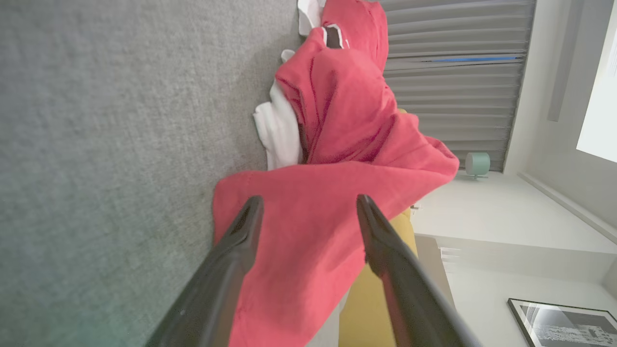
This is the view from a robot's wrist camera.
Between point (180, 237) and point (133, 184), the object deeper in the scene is point (180, 237).
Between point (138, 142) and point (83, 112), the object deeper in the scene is point (138, 142).
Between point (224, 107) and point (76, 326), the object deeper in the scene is point (224, 107).
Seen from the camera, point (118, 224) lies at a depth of 9.3 cm.
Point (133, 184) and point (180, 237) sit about 3.8 cm from each other.
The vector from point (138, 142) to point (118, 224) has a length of 3.5 cm.
